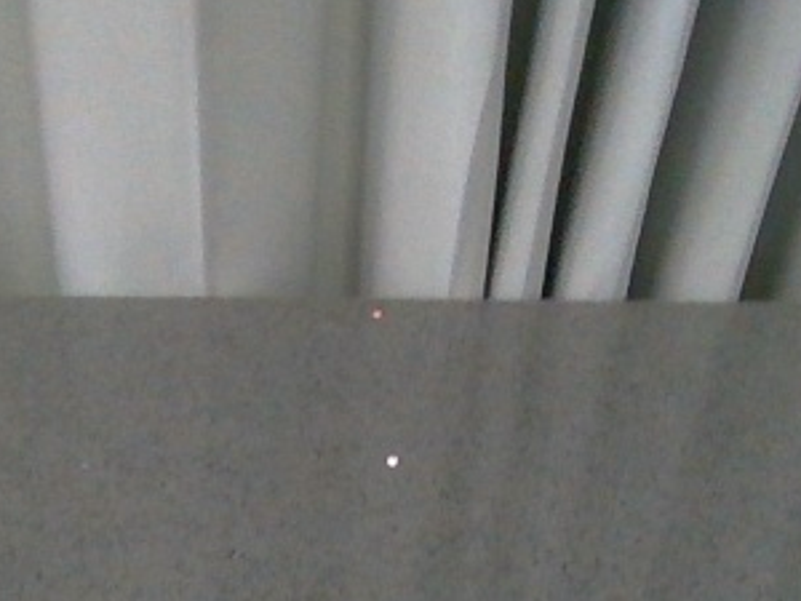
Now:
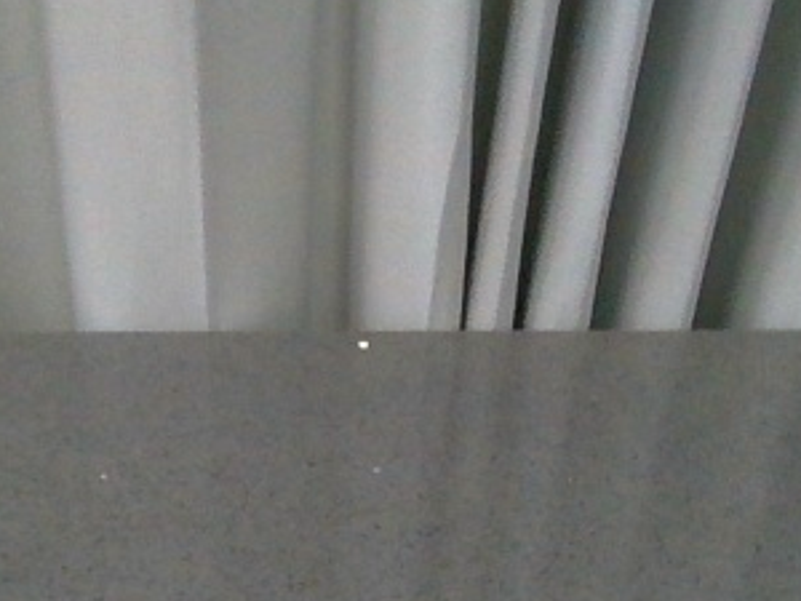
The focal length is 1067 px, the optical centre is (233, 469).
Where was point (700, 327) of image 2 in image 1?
[749, 298]
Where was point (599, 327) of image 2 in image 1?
[637, 297]
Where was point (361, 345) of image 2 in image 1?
[375, 315]
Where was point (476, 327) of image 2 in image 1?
[502, 295]
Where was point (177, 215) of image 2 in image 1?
[171, 168]
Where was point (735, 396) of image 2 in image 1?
[787, 379]
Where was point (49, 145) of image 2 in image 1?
[28, 88]
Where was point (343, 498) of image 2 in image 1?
[354, 494]
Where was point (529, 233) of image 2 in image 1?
[563, 193]
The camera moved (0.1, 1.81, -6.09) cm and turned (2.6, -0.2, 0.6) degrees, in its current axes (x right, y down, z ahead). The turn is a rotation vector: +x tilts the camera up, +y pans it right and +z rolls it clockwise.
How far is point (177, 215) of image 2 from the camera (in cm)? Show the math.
In image 1: (171, 168)
Lens distortion: small
Without the rotation = (171, 168) rotated by (-2.6, 0.2, -0.6) degrees = (173, 220)
Shift in y = 220 - 215 = 5 px, too small to triangulate
Depth by eye ~ 64.9 cm
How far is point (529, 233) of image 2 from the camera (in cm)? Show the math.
In image 1: (563, 193)
Lens distortion: small
Without the rotation = (563, 193) rotated by (-2.6, 0.2, -0.6) degrees = (561, 240)
Shift in x = 561 - 529 = 32 px
Pixels from centre = 561 - 233 = 328 px
Depth = (focal length * move right - pixels from centre * move ahead) / shift = (1067 * 0.1 - 328 * (-6.09)) / 32 = (106.7 - (-1997.52)) / 32 = 2104.22 / 32 = 65.8 cm
